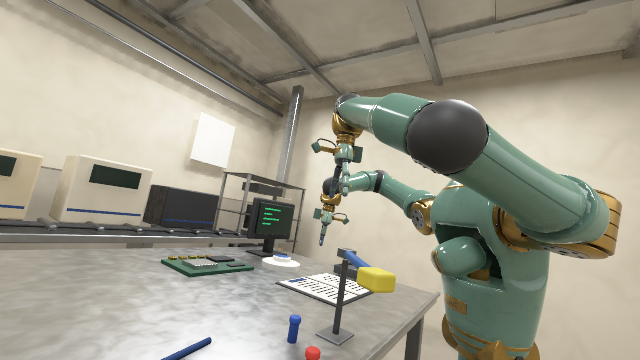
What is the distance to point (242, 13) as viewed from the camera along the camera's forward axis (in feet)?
9.895

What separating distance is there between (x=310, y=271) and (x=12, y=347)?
121.2 centimetres

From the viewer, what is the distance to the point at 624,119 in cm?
259.8

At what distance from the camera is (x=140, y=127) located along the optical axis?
11.210 ft

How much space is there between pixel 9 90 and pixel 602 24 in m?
5.782

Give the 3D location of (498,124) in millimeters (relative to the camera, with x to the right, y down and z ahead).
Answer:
(2234, -695, 3199)

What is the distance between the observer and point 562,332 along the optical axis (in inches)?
99.84

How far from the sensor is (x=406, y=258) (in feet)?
11.405

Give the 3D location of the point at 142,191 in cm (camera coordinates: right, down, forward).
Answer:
(-166.2, 10.8, 239.3)

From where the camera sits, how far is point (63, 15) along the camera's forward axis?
9.082ft

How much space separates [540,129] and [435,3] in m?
1.876

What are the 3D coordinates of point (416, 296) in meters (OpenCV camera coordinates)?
(0.516, 0.622, 1.365)

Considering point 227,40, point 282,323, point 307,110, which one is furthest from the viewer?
point 307,110

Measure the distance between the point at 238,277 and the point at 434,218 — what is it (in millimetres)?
948

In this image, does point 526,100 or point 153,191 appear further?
point 526,100

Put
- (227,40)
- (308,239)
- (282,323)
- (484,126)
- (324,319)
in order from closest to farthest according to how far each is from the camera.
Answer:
(484,126), (282,323), (324,319), (227,40), (308,239)

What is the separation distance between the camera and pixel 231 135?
4407 mm

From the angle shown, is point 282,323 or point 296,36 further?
point 296,36

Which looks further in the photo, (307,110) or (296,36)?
(307,110)

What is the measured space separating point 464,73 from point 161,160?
14.503 feet

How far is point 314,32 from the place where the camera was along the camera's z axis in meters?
3.196

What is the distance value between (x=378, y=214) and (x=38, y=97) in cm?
419.8

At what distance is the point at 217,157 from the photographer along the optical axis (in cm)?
420.9
